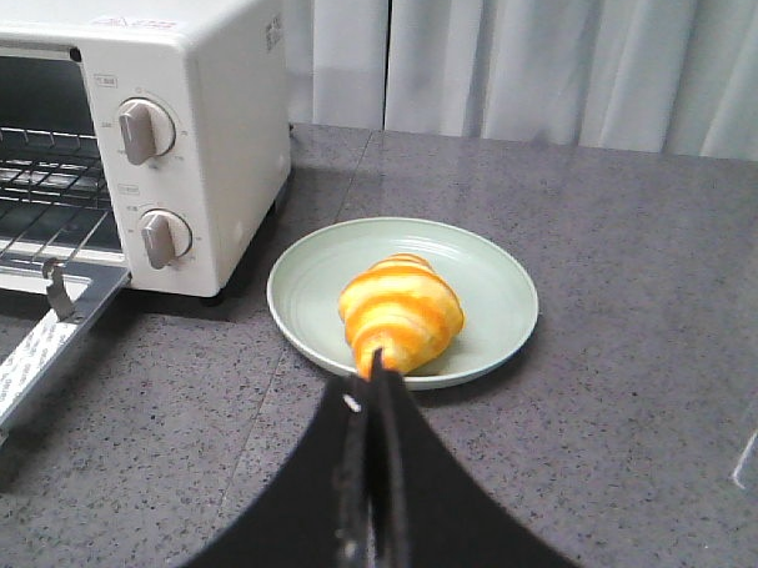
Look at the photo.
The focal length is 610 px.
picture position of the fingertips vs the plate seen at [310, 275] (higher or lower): lower
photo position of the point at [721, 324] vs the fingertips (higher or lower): higher
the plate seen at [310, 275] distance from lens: 48.6cm
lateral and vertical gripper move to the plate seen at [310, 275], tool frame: left: 4.1cm, then down: 11.5cm
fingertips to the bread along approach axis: 24.4cm
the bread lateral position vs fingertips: right: 2.2cm
